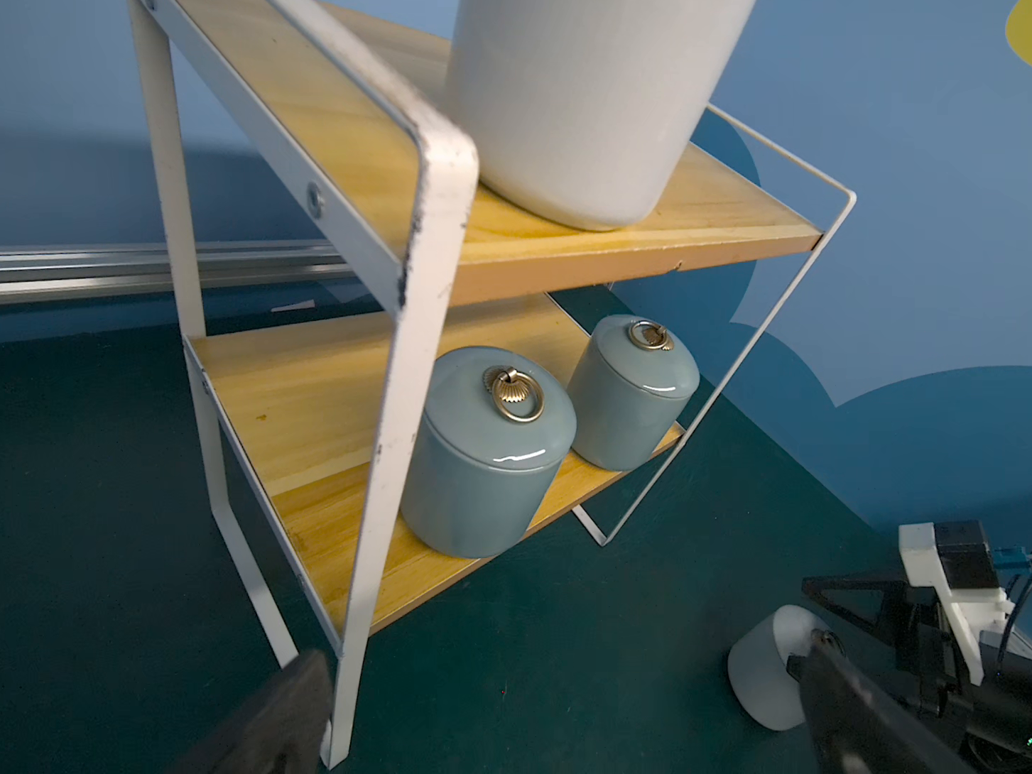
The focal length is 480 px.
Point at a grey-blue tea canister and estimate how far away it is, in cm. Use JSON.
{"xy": [637, 375], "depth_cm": 27.6}
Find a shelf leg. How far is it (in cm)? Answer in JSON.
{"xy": [604, 538], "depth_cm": 48.0}
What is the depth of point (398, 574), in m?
0.23
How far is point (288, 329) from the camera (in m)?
0.30
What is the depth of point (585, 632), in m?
0.41
